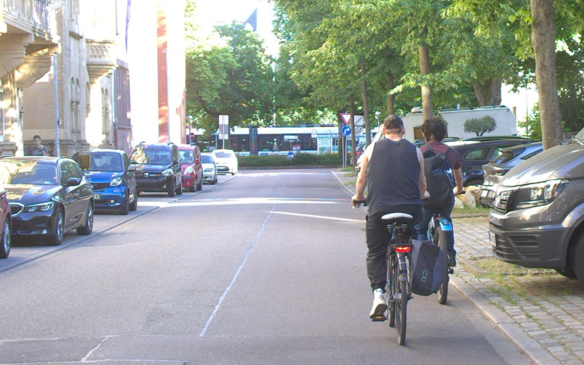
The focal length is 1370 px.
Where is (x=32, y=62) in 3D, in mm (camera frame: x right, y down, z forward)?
(-6231, -2851, 32992)

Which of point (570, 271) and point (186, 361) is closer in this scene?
point (186, 361)

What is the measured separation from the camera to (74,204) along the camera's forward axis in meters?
22.8

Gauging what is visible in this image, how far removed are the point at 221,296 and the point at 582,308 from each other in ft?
12.6

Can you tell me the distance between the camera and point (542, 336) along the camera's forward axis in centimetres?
1072

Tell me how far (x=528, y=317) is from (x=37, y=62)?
75.6 ft

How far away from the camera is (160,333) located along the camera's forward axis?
11.4 metres

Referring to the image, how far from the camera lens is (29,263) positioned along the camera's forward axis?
64.8 ft

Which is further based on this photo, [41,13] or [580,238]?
[41,13]

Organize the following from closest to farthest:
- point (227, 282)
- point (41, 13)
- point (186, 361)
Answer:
point (186, 361), point (227, 282), point (41, 13)

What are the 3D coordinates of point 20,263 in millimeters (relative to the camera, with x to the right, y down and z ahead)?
(-3892, 1152, 19757)

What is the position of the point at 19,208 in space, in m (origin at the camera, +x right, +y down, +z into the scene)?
(-3.91, 0.37, 19.78)

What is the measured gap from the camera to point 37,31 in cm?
3195

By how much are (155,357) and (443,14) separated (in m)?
17.5

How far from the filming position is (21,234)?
20.0 meters

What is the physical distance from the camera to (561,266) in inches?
502

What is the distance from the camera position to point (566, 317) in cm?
1176

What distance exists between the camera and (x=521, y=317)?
1195 centimetres

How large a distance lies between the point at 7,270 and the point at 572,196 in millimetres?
8729

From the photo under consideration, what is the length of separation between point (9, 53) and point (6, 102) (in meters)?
1.39

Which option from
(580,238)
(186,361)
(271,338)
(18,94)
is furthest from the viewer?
(18,94)

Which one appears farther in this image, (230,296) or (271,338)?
(230,296)

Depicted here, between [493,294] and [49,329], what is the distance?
4578 mm
